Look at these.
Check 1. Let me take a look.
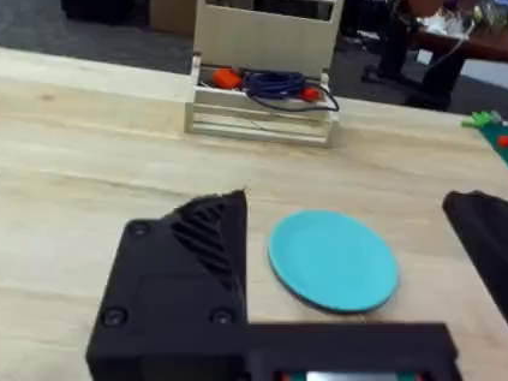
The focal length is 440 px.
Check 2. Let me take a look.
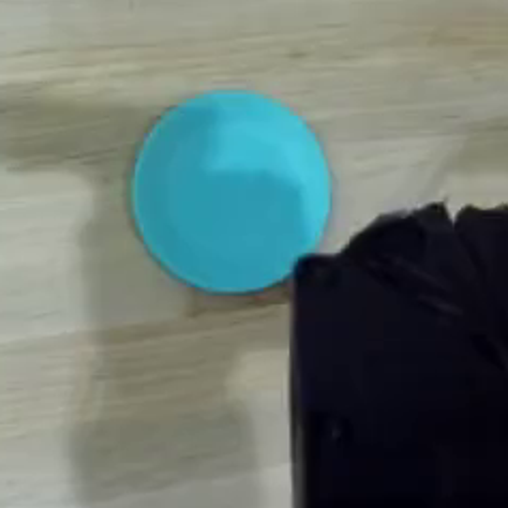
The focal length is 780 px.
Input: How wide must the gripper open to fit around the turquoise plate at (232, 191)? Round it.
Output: Roughly 12 cm
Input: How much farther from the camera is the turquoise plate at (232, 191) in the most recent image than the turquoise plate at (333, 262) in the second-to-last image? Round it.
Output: 6 cm
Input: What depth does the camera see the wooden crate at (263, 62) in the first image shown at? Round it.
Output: Roughly 59 cm
